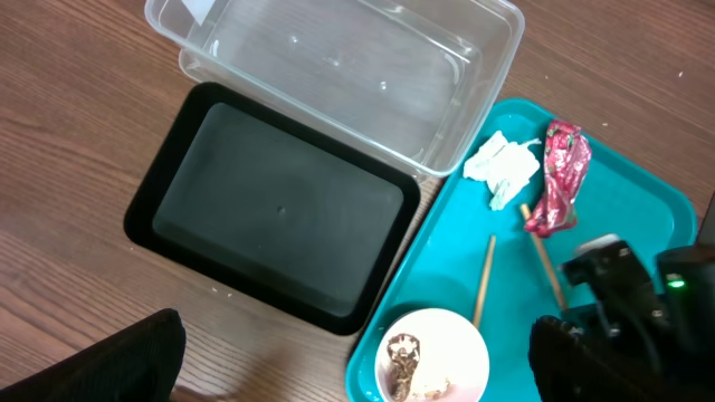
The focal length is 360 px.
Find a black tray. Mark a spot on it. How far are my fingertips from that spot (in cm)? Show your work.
Where the fingertips would meet: pixel (354, 330), depth ≈ 9.5 cm
Black tray: pixel (266, 206), depth ≈ 41.3 cm
Ahead = object depth - fingertip depth = 41.3 - 9.5 = 31.8 cm
Right of the fingertips ≈ -10.4 cm
Down from the fingertips ≈ -3.0 cm
Straight-line distance = √(ahead² + right² + down²) = √(31.8² + (-10.4)² + (-3.0)²) = 33.6 cm
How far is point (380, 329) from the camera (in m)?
0.414
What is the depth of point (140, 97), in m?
0.409
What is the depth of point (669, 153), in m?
0.463
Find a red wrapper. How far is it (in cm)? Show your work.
Pixel: (566, 151)
Opposite edges: (548, 236), (573, 125)
Span in the image = √((573 - 548)² + (236 - 125)²) = 114 px
True span ≈ 13.5 cm
Distance from the camera = focal length · true span / span in the image = 360 · 13.5 / 114 = 42.6 cm
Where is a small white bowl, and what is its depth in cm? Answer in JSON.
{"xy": [453, 346], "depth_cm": 39.9}
